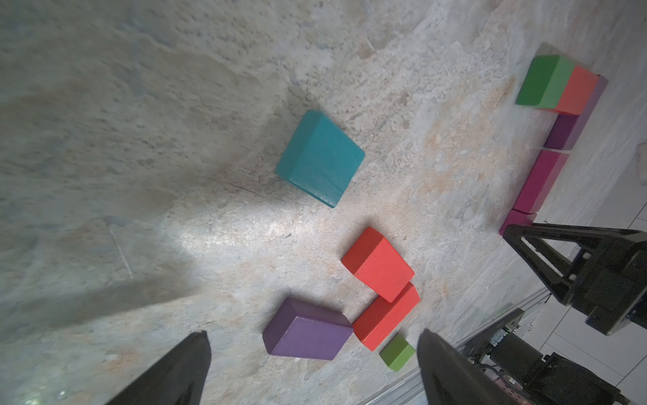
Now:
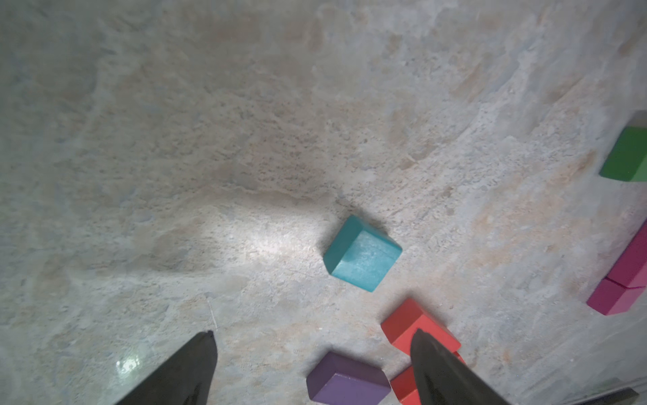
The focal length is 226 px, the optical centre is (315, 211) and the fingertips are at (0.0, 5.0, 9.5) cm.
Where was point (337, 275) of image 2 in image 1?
[294, 197]
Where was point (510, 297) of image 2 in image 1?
[450, 226]
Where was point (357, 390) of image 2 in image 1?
[320, 334]
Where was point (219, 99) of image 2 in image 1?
out of view
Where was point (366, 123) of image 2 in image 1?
out of view
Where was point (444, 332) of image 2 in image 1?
[401, 258]
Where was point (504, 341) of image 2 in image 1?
[444, 272]
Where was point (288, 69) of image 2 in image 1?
out of view
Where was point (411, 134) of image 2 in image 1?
[370, 10]
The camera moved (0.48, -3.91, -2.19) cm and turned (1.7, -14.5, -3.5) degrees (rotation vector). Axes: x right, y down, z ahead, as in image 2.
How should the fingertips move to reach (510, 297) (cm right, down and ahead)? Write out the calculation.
Same point in image 1: (450, 226)
Lens distortion: small, but non-square pixels can throw off triangulation
Depth ≈ 18.7 cm
Right of the camera ≈ 16.3 cm
Down from the camera ≈ 6.6 cm
Offset = (right, down, depth) - fingertips = (16.3, 6.6, 18.7) - (0.0, 5.0, 9.5) = (16.3, 1.6, 9.2) cm
Would closing now pinch that exact spot? no
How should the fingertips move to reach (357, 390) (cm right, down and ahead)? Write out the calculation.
Same point in image 1: (320, 334)
Lens distortion: small, but non-square pixels can throw off triangulation
Depth ≈ 15.9 cm
Right of the camera ≈ 3.0 cm
Down from the camera ≈ 11.8 cm
Offset = (right, down, depth) - fingertips = (3.0, 11.8, 15.9) - (0.0, 5.0, 9.5) = (3.0, 6.8, 6.4) cm
Would closing now pinch that exact spot? no
